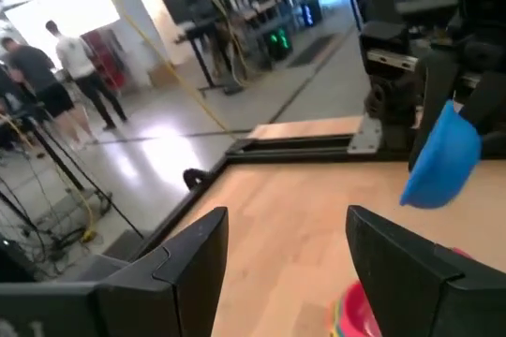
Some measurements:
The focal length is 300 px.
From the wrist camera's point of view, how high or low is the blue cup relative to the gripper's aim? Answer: 0.6 inches up
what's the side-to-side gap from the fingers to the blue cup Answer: 3.1 inches to the right
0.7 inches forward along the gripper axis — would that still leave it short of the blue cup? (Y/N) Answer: Y
